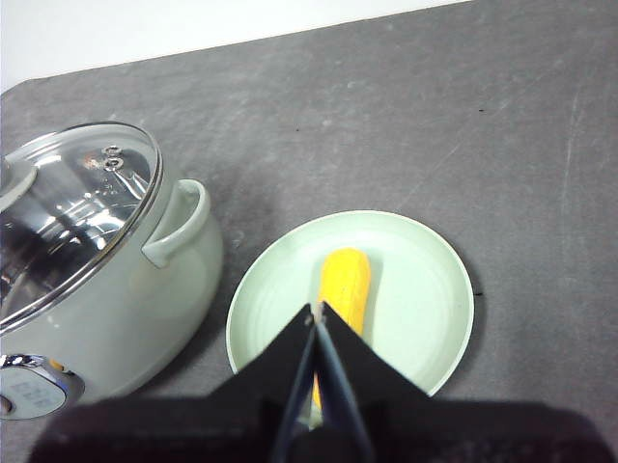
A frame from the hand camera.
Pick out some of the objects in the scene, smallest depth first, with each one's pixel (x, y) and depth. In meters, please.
electric cooking pot: [111, 259]; 0.295 m
light green plate: [419, 312]; 0.349 m
yellow corn cob: [346, 273]; 0.349 m

